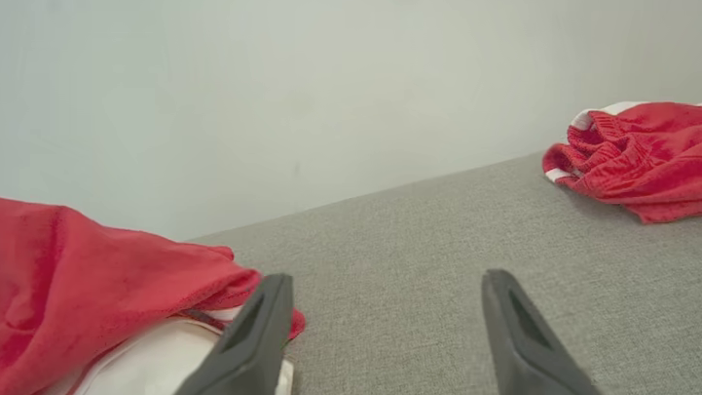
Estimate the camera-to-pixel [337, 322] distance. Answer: 27.9cm
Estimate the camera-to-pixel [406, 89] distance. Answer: 60.2cm
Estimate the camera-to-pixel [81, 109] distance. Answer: 63.5cm
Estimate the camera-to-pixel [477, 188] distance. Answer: 40.6cm
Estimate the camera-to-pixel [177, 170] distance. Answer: 65.4cm
